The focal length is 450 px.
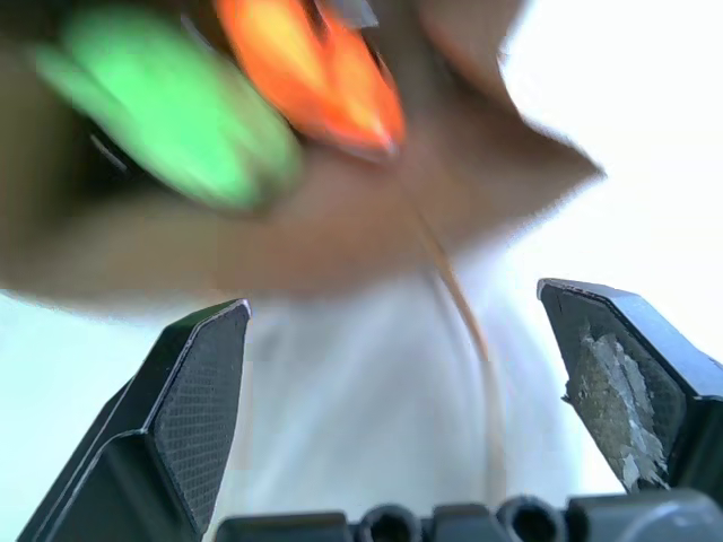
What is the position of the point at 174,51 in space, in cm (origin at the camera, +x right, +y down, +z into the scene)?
(-6.2, -7.6, 15.2)

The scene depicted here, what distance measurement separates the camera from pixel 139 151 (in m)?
0.155

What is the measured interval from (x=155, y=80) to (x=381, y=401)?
0.429 ft

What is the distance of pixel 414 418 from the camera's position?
0.135 meters

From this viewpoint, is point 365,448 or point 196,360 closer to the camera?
point 196,360

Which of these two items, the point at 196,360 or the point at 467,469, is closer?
the point at 196,360

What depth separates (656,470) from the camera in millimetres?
66

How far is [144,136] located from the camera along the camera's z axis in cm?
15.3

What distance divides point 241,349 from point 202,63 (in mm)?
110

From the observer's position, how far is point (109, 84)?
148mm

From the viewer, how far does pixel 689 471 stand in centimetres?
6.1

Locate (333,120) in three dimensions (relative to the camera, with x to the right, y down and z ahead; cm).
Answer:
(-0.8, -5.4, 16.0)

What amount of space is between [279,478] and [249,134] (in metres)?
0.117

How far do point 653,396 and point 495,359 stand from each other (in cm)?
7.7

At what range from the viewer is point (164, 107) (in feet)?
0.501

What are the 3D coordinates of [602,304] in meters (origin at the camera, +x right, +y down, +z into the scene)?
(0.043, 0.006, 0.077)

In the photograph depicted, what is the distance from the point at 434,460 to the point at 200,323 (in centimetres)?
8.2

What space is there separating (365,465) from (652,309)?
8.8cm

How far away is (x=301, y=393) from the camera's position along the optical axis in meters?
0.143

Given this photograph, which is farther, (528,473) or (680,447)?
(528,473)

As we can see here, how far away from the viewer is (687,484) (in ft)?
0.203
